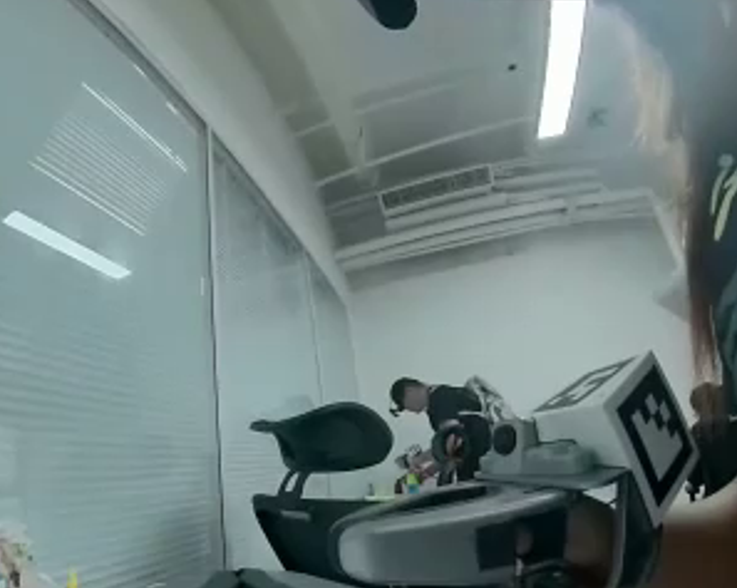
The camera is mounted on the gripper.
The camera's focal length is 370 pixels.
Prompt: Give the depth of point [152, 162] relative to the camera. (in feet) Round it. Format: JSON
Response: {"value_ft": 3}

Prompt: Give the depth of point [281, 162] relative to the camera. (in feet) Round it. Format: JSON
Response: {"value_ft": 8}

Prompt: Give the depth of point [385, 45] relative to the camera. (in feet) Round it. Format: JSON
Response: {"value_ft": 8}

